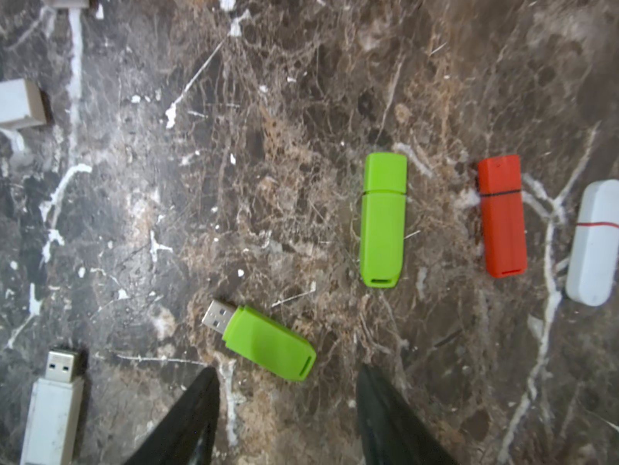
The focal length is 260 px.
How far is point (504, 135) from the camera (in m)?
0.13
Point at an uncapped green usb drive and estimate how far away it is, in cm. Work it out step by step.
Position in the image: (264, 342)
Edge pixels: (207, 310), (311, 368)
Apparent span = √((311 − 207)² + (368 − 310)²) = 119 px
Real span ≈ 5.6 cm
Depth = focal length × real span ÷ apparent span = 260 × 5.6 ÷ 119 = 12.2 cm
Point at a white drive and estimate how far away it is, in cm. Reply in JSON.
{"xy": [596, 241], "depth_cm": 13.0}
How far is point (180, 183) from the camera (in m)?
0.12
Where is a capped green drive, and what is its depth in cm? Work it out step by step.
Position in the image: (382, 225)
Edge pixels: (360, 219), (404, 221)
Apparent span = √((404 − 360)² + (221 − 219)²) = 44 px
Real span ≈ 2.1 cm
Depth = focal length × real span ÷ apparent span = 260 × 2.1 ÷ 44 = 12.4 cm
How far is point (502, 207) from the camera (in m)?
0.13
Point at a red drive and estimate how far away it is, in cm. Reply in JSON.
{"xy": [502, 217], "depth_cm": 12.6}
